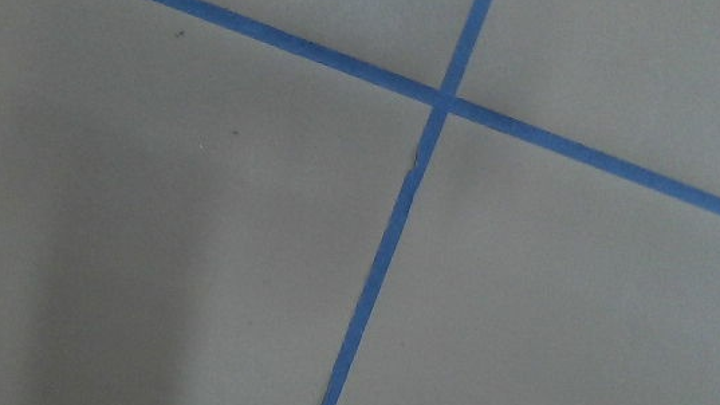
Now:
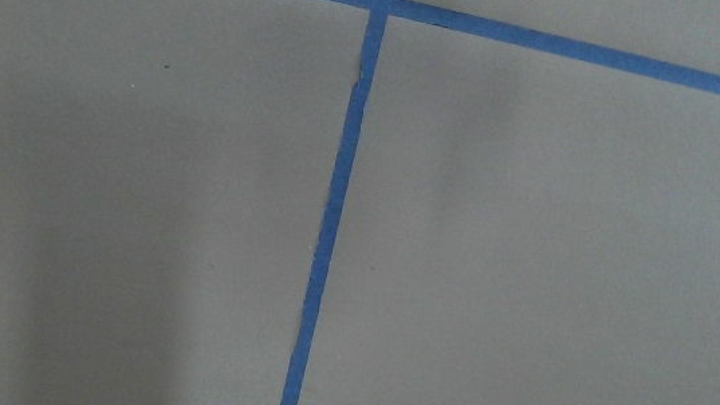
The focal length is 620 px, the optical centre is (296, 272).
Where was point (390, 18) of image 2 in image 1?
[450, 115]
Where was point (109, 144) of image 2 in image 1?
[171, 196]
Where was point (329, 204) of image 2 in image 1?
[369, 279]
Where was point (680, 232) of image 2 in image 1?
[691, 346]
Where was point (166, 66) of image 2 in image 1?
[236, 132]
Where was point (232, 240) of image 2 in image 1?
[274, 301]
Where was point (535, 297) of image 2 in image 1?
[550, 389]
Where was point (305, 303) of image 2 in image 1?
[334, 368]
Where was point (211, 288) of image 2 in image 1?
[248, 343]
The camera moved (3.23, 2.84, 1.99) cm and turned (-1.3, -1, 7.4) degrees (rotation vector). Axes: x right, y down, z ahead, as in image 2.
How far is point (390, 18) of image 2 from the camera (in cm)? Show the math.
Match in image 1: (450, 115)
Lens distortion: small
Corrected for the turn = (450, 115) rotated by (1.3, 1, -7.4) degrees = (440, 80)
Parallax in y = 80 - 18 = 62 px
Pixels from centre = 80 - 272 = -192 px
Depth = (focal length · move down - pixels from centre · move ahead) / parallax = (620 · 2.84 - (-192) · 1.99) / 62 = (1760.8 - (-382.08)) / 62 = 2142.88 / 62 = 34.6 cm
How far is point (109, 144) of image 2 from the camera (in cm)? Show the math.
Match in image 1: (171, 196)
Lens distortion: small
Corrected for the turn = (171, 196) rotated by (1.3, 1, -7.4) degrees = (172, 198)
Parallax in x = 172 - 109 = 63 px
Pixels from centre = 172 - 296 = -124 px
Depth = (focal length · move right - pixels from centre · move ahead) / parallax = (620 · 3.23 - (-124) · 1.99) / 63 = (2002.6 - (-246.76)) / 63 = 2249.36 / 63 = 35.7 cm
